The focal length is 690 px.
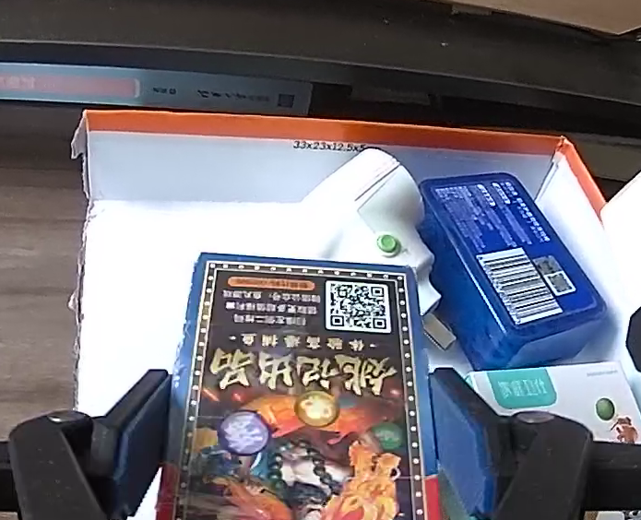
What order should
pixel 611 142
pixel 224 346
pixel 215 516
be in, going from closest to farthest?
pixel 215 516 < pixel 224 346 < pixel 611 142

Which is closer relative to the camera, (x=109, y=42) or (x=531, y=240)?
(x=109, y=42)

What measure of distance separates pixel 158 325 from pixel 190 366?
122 millimetres

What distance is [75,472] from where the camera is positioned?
86 mm

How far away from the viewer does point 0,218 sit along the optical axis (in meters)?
0.284

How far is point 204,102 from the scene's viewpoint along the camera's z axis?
352 mm

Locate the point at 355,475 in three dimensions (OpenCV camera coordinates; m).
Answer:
(0.007, 0.043, 0.132)

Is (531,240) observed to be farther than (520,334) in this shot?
Yes

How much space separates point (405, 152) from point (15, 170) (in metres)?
0.184

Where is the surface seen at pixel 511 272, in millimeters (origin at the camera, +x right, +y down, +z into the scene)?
(77, 5, 273)

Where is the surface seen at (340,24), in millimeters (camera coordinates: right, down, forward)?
(10, -106, 299)

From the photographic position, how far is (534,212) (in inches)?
11.86

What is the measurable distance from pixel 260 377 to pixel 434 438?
39mm

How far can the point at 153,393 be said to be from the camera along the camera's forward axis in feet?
0.435

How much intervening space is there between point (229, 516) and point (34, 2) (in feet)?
0.797

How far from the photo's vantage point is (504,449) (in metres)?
0.108

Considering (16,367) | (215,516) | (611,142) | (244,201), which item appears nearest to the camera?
(215,516)

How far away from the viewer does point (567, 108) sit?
312 millimetres

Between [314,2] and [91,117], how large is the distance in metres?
0.118

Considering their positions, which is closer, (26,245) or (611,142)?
(26,245)

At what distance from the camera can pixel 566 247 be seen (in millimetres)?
292

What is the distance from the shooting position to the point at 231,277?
0.165 metres

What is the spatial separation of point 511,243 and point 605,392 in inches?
2.98
